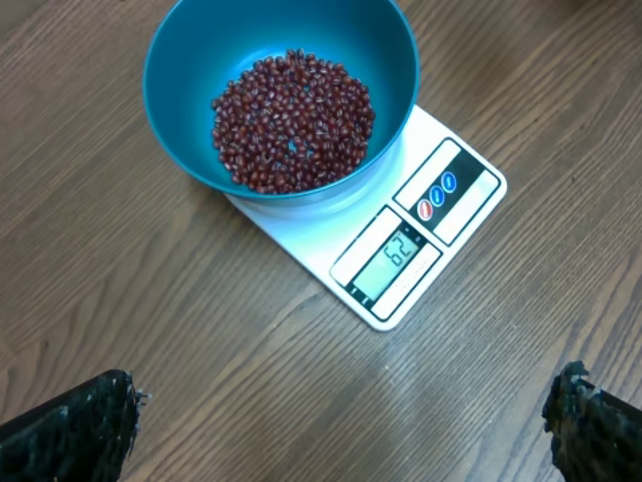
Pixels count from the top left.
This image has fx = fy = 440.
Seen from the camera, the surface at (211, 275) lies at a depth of 340 mm.
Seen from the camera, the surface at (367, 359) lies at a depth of 313 mm.
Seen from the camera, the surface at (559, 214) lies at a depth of 326 mm.
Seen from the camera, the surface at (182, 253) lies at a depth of 347 mm.
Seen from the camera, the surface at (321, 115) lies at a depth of 314 mm.
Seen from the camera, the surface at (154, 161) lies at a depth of 370 mm.
